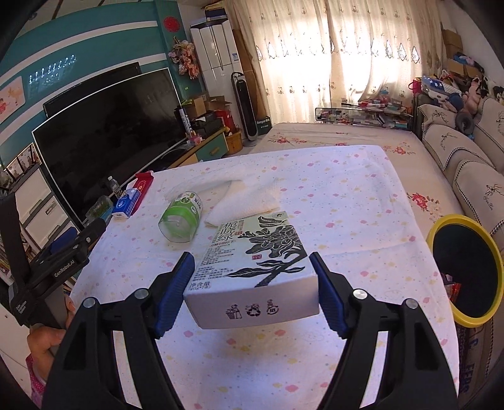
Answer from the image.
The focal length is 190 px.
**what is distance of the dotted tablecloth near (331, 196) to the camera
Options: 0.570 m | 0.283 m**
0.283 m

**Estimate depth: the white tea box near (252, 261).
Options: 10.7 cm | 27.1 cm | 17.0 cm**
10.7 cm

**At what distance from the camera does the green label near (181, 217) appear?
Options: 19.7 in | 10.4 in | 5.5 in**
10.4 in

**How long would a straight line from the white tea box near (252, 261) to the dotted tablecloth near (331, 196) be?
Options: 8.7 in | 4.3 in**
8.7 in

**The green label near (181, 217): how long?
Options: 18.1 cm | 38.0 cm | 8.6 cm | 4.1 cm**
8.6 cm

